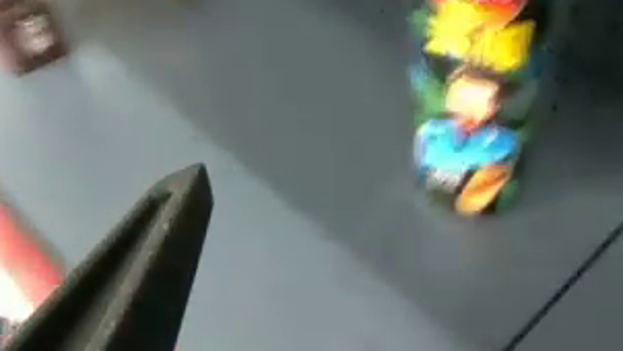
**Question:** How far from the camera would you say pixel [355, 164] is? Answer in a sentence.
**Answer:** The distance from the camera to pixel [355, 164] is 45.6 centimetres.

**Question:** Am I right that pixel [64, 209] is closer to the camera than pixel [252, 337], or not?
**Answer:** No.

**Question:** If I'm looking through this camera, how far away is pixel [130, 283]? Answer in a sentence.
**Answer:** Measured from the camera, pixel [130, 283] is 9.3 centimetres away.

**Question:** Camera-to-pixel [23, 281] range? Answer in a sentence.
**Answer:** The camera sees pixel [23, 281] at a depth of 43.2 centimetres.

